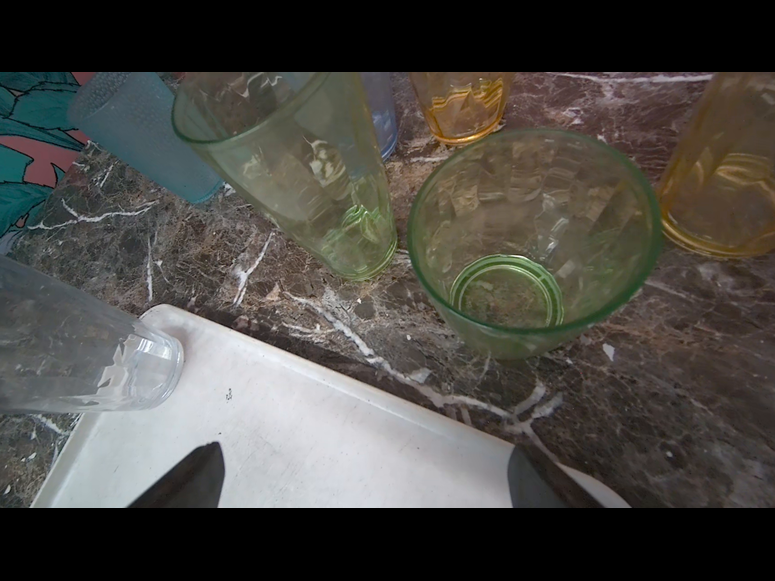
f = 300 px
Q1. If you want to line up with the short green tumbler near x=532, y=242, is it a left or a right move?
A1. Right, I think.

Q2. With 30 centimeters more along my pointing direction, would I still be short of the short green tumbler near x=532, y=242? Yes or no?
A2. no

